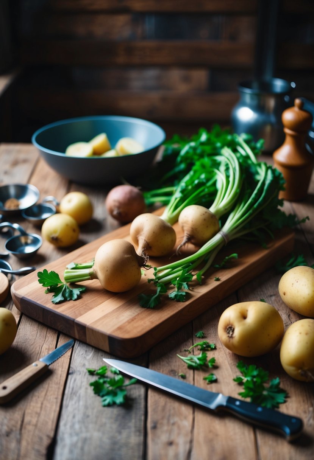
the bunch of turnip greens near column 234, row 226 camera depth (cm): 109.9
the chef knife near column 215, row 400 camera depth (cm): 84.1
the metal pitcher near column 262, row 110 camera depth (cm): 145.2
